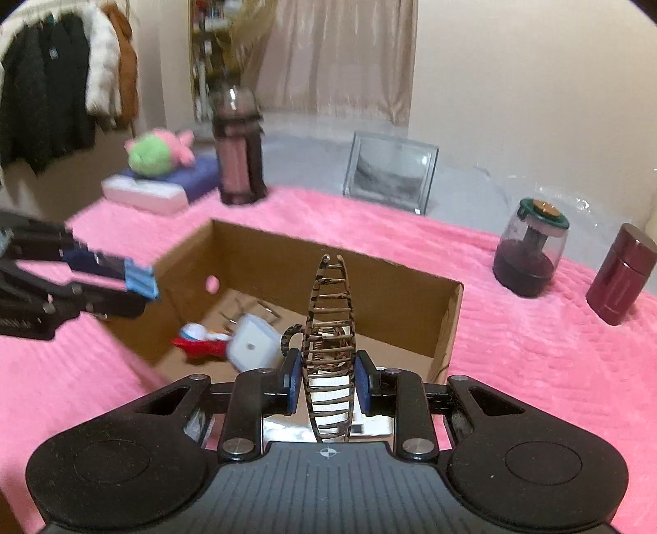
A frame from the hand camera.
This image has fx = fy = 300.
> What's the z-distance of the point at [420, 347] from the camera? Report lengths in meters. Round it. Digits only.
0.37
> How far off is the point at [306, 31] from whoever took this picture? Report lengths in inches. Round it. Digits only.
61
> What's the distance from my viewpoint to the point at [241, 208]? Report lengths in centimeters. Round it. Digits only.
69
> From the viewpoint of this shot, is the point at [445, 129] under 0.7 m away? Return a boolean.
false
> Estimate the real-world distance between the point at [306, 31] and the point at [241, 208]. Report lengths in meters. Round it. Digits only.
1.75
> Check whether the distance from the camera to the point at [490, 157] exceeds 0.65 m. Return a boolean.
true
